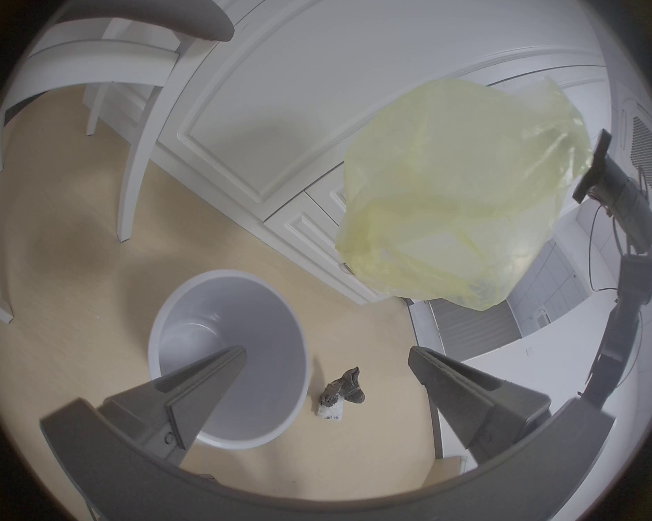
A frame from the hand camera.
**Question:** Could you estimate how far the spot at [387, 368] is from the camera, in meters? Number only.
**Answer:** 1.066

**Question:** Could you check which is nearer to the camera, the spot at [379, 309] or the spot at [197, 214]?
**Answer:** spot at [197, 214]

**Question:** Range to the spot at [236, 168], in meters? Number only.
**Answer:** 0.416

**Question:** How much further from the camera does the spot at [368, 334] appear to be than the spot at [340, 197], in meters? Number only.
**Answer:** 0.543

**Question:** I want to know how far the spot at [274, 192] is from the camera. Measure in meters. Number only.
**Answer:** 0.484

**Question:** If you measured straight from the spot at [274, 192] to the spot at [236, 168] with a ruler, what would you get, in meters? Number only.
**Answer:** 0.123

